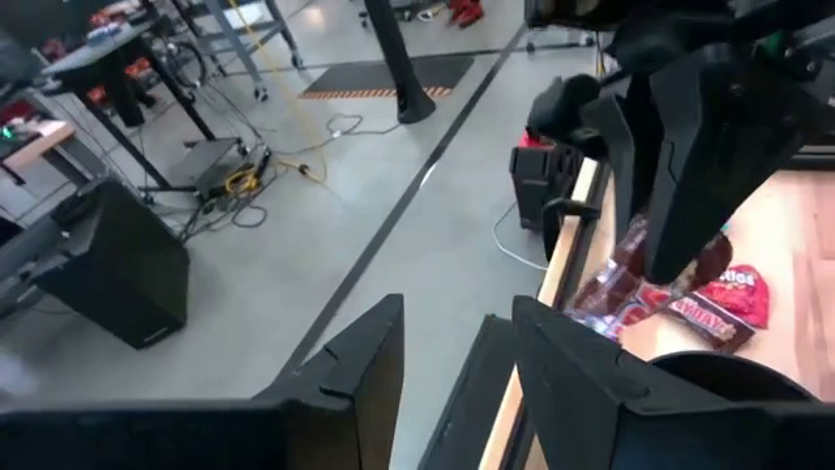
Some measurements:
The gripper-frame move from the fingertips to the dark brown candy @ (726, 332) is 11.8 inches to the right, 7.1 inches down and 10.7 inches forward.
